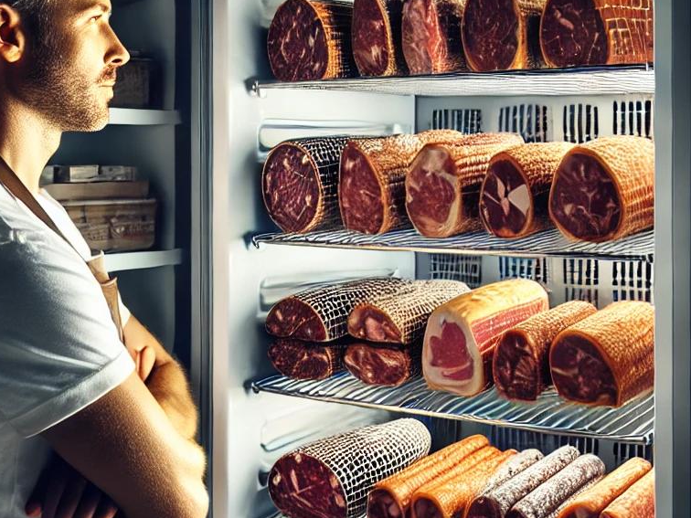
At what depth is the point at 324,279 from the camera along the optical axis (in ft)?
8.11

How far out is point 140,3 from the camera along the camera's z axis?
2.43 meters

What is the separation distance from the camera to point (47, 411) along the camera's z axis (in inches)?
56.3

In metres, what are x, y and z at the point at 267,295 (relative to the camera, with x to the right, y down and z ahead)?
(-0.16, 0.08, 2.29)

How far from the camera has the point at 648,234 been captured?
6.28 feet

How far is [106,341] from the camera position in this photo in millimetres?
1477

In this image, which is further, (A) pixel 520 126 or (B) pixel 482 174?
(A) pixel 520 126

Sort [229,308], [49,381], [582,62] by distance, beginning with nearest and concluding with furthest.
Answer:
[49,381] → [582,62] → [229,308]

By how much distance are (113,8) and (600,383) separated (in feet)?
4.43

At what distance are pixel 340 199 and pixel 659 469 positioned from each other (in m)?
0.88

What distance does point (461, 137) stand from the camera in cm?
217

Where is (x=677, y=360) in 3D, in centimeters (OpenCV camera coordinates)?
(46, 14, 149)

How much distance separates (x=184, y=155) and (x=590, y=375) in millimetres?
939

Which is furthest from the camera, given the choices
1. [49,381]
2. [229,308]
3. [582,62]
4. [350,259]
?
[350,259]

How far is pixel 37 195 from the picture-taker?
5.87 ft

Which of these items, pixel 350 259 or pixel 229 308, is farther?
pixel 350 259

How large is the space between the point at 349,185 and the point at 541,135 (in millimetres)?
526

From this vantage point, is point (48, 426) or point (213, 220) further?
point (213, 220)

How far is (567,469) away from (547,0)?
852 millimetres

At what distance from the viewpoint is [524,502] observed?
190 centimetres

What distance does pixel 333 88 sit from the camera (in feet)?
7.21

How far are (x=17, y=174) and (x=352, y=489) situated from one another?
857 mm

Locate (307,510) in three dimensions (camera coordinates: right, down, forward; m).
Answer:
(-0.07, 0.49, 2.13)
